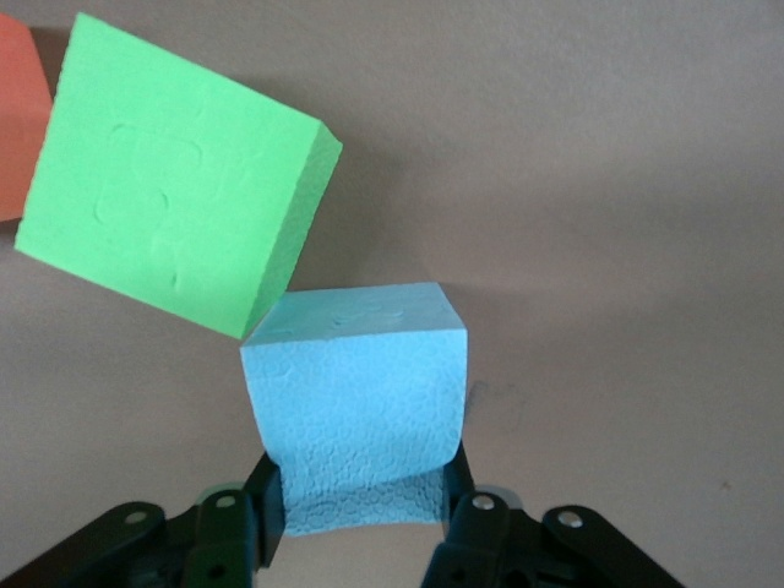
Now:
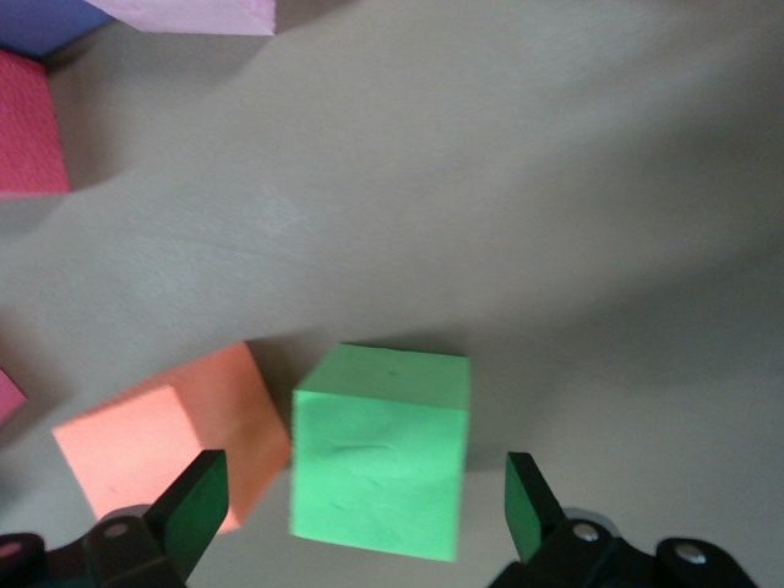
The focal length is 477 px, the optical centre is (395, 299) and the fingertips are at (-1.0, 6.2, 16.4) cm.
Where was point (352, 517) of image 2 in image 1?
[113, 241]
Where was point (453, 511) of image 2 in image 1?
[265, 265]
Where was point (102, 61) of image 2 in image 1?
out of view
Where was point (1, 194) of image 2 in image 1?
out of view
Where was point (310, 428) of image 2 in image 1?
[83, 79]
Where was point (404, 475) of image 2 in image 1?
[206, 196]
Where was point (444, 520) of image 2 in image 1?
[248, 275]
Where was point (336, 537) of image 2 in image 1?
[82, 266]
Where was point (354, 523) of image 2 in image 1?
[115, 252]
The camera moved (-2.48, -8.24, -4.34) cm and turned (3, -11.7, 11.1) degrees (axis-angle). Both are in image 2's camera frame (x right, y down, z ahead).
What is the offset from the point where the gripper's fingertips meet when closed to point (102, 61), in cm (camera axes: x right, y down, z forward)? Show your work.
Same point in image 1: out of view, so can't triangulate
Depth by eye ≈ 21.6 cm
Right of the camera ≈ -13.5 cm
Down from the camera ≈ -10.9 cm
From the fingertips = (right, down, depth) - fingertips = (-13.5, -10.9, 21.6) - (-1.0, 6.2, 16.4) = (-12.5, -17.1, 5.2) cm
Between the fingers? no
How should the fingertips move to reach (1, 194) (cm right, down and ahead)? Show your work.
Same point in image 1: out of view, so can't triangulate
Depth by eye ≈ 20.6 cm
Right of the camera ≈ -17.2 cm
Down from the camera ≈ -4.6 cm
From the fingertips = (right, down, depth) - fingertips = (-17.2, -4.6, 20.6) - (-1.0, 6.2, 16.4) = (-16.2, -10.8, 4.2) cm
Between the fingers? no
